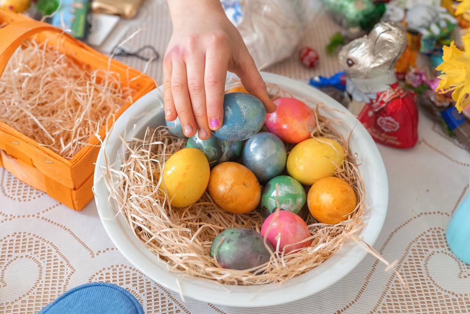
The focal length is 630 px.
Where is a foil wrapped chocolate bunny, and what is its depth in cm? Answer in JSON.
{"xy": [380, 85], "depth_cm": 69.2}
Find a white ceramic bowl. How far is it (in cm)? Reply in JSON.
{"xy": [247, 293], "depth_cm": 51.4}
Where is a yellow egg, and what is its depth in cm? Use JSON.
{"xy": [314, 159], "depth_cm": 59.7}
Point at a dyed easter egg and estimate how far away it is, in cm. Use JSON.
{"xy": [239, 249], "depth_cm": 53.6}
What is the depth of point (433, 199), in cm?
68.7
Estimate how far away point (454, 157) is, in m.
0.729
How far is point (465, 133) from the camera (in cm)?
72.7
